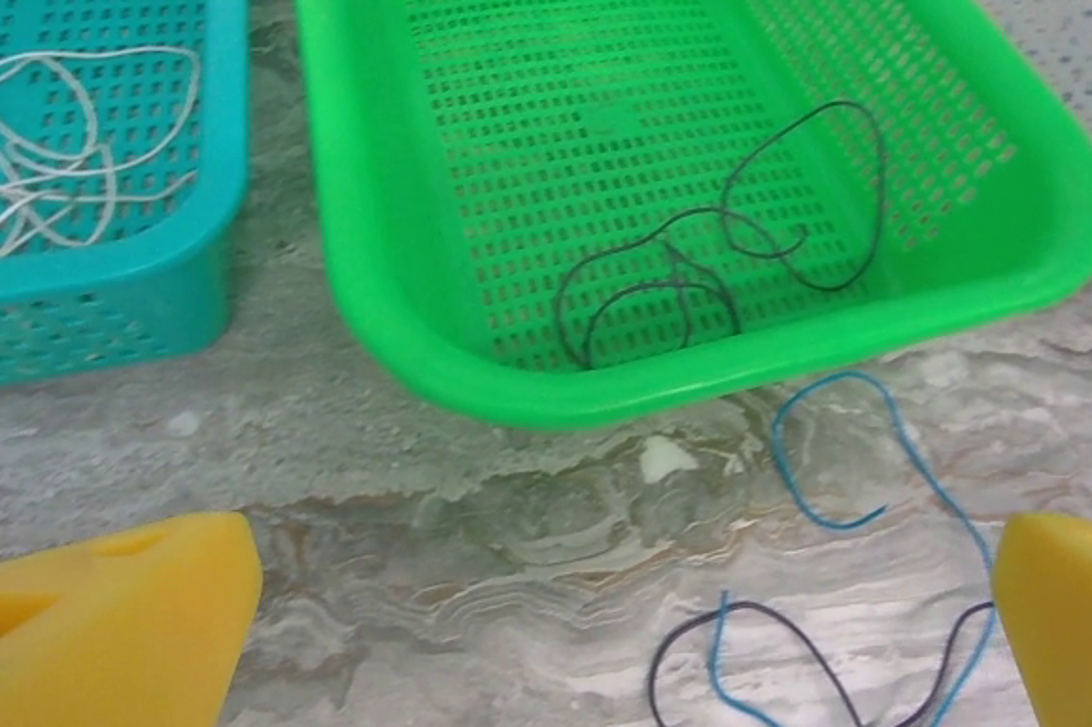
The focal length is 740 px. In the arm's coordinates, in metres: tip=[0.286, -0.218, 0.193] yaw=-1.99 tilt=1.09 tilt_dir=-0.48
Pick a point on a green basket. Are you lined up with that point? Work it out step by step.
Green basket: at (563, 19)
Where the gripper would land, going straight down: (554, 716)
Error right in the image ≈ -0.014 m
Error up in the image ≈ 0.339 m
Image right, in the arm's axes = (cos(yaw), sin(yaw)) = (cos(-1.99), sin(-1.99)) = (-0.407, -0.913)
Image up, in the arm's axes = (-sin(yaw), cos(yaw)) = (0.913, -0.407)
Move = error right · image right + error up · image up = -0.014 · (-0.407, -0.913) + 0.339 · (0.913, -0.407) = (0.315, -0.125) m
Target = tip + move = (0.286, -0.218) + (0.315, -0.125) = (0.601, -0.343) m
Distance to move = √(0.315² + (-0.125)²) = 0.339 m
Lined up (within 0.02 m)? 0.339 ≥ 0.02, so no
